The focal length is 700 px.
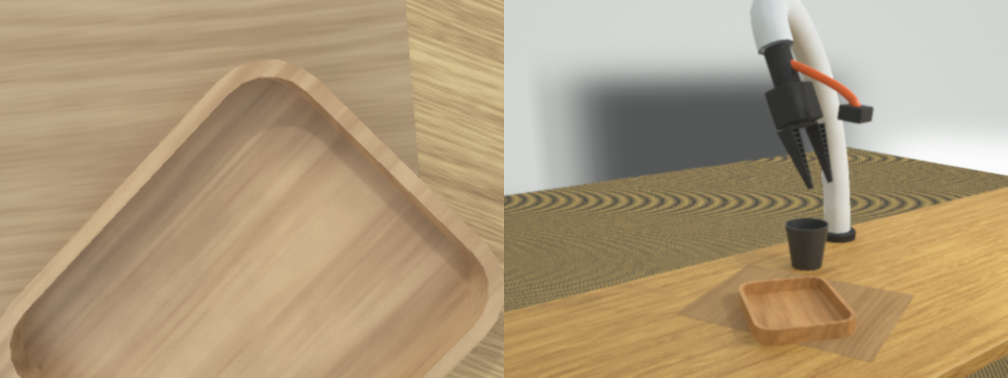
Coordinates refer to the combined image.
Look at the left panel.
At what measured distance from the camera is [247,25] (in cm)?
32.9

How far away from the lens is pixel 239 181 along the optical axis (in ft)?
1.094

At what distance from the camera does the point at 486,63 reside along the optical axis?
34.2 cm

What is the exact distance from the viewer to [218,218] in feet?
1.097

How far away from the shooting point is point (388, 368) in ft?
1.146

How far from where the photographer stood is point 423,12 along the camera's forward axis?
336 millimetres

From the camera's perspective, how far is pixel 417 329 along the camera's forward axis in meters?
0.349
